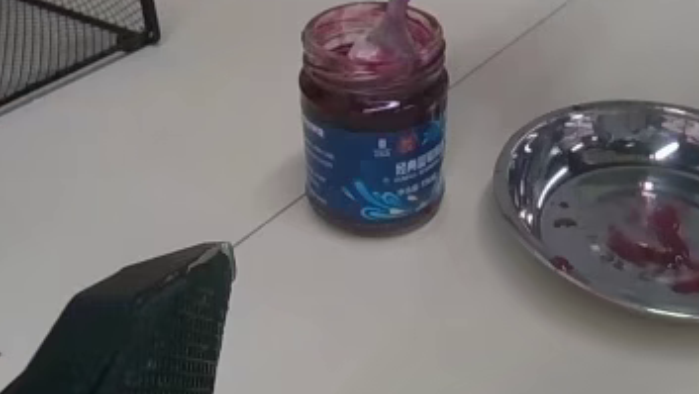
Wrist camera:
[request] Width of the jam at (375,103) please. In mm, please. Digits only.
[reply] 54
[request] Estimate depth: the jam at (375,103). In mm, please. Digits only.
[reply] 288
